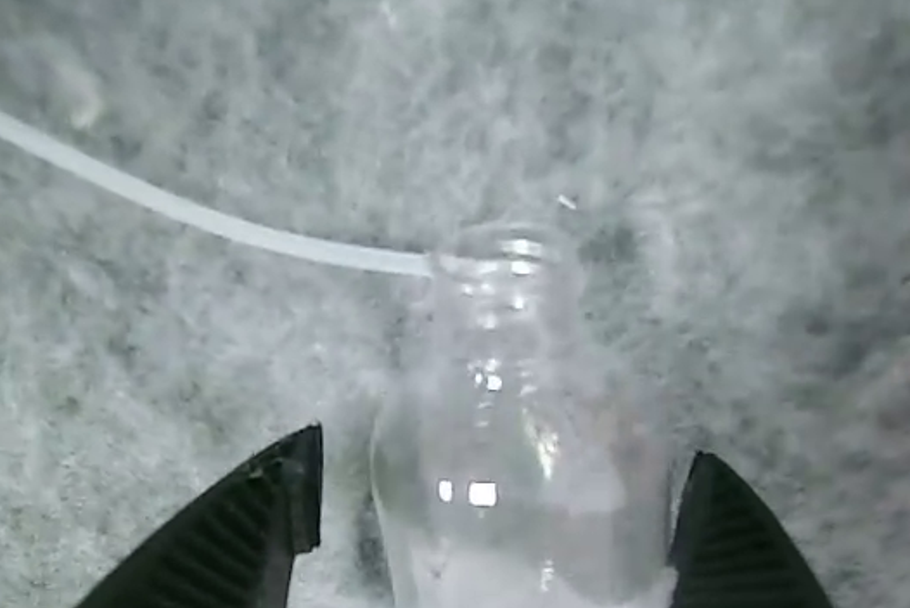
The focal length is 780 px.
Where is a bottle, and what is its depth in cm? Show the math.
Location: (521, 470)
Endpoints: (374, 485), (668, 485)
Apparent size = 668 - 374 = 294 px
Actual size: about 4.8 cm
Distance = focal length * actual size / apparent size = 780 * 4.8 / 294 = 12.7 cm
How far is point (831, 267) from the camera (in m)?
0.12
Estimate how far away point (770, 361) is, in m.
0.12
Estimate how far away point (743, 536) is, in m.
0.10
